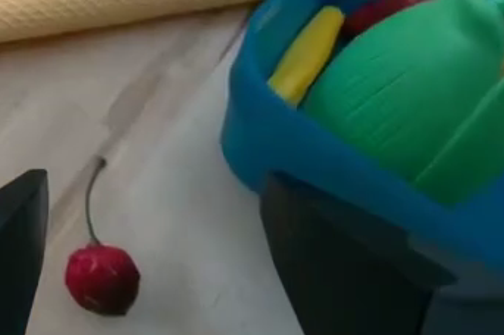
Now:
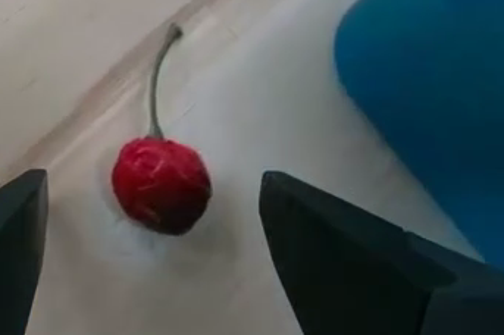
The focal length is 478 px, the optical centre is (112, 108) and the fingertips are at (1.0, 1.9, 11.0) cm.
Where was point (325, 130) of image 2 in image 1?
[230, 214]
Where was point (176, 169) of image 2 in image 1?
[107, 268]
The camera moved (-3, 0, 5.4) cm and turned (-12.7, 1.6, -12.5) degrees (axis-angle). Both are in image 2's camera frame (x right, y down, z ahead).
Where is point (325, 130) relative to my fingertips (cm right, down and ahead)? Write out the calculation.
Same point in image 1: (230, 214)
Lens distortion: small
With the camera's turn undone = (230, 214) rotated by (12.7, -1.6, 12.5) degrees = (199, 128)
Disparity in x = 199 − 325 = -126 px
Pixels from centre = 199 − 112 = 87 px
Depth = (focal length × move right − pixels from centre × move ahead) / disparity = (478 × (-3) − 87 × 5.4) / (-126) = (-1434 − 469.8) / (-126) = -1903.8 / (-126) = 15.1 cm
Right of the camera = (x − centre x) × depth / focal length = (325 − 112) × 15.1 / 478 = 6.7 cm
Down from the camera = (y − centre y) × depth / focal length = (130 − 108) × 15.1 / 478 = 0.7 cm
From the fingertips = (right, down, depth) − fingertips = (6.7, 0.7, 15.1) − (1.0, 1.9, 11.0) = (5.7, -1.2, 4.1) cm
Between the fingers? no
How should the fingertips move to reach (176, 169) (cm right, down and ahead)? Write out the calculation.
Same point in image 1: (107, 268)
Lens distortion: small
With the camera's turn undone = (107, 268) rotated by (12.7, -1.6, 12.5) degrees = (72, 152)
Disparity in x = 72 − 176 = -104 px
Pixels from centre = 72 − 112 = -40 px
Depth = (focal length × move right − pixels from centre × move ahead) / disparity = (478 × (-3) − (-40) × 5.4) / (-104) = (-1434 − (-216)) / (-104) = -1218 / (-104) = 11.7 cm
Right of the camera = (x − centre x) × depth / focal length = (176 − 112) × 11.7 / 478 = 1.6 cm
Down from the camera = (y − centre y) × depth / focal length = (169 − 108) × 11.7 / 478 = 1.5 cm
From the fingertips = (right, down, depth) − fingertips = (1.6, 1.5, 11.7) − (1.0, 1.9, 11.0) = (0.6, -0.4, 0.7) cm
Between the fingers? maybe
